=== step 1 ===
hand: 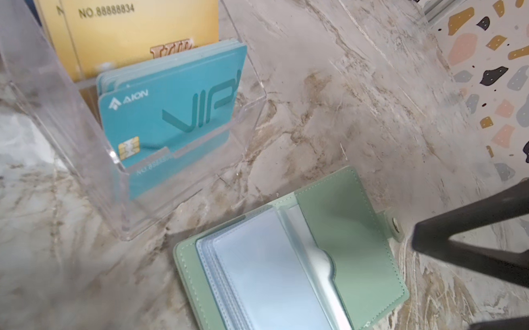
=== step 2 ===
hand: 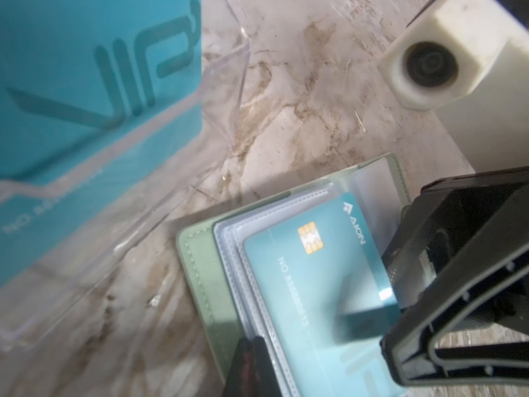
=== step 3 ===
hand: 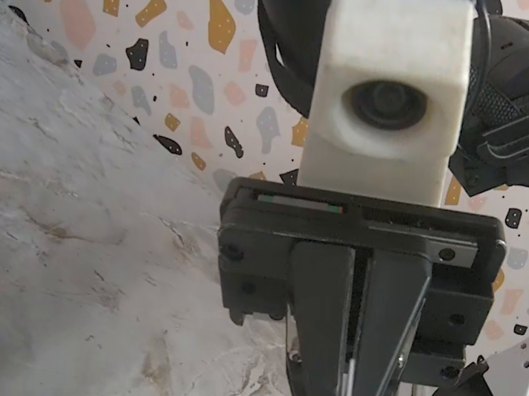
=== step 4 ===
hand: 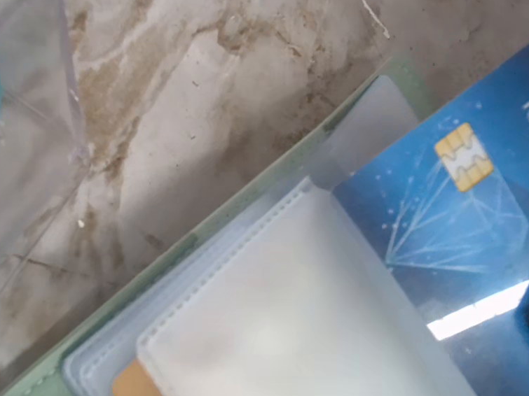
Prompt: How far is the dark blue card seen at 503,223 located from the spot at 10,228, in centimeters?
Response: I'd say 10.6 centimeters.

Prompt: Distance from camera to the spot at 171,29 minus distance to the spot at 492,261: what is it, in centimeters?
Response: The gap is 3.3 centimeters.

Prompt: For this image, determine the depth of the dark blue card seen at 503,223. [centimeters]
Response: About 11.4 centimeters from the camera.

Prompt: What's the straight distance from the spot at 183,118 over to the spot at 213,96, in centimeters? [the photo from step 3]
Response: I'd say 5.5 centimeters.

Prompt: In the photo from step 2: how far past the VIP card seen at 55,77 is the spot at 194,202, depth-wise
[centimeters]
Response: The spot at 194,202 is 5.2 centimeters farther back.

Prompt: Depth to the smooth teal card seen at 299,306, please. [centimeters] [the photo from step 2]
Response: Close to 9.7 centimeters.

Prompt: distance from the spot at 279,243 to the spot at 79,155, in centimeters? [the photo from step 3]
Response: Roughly 46.9 centimeters.

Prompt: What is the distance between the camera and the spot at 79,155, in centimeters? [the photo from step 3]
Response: It's 59.2 centimeters away.

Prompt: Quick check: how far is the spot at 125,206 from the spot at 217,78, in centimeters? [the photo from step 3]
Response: I get 27.7 centimeters.

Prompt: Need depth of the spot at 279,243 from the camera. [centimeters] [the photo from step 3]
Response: Around 16.7 centimeters.

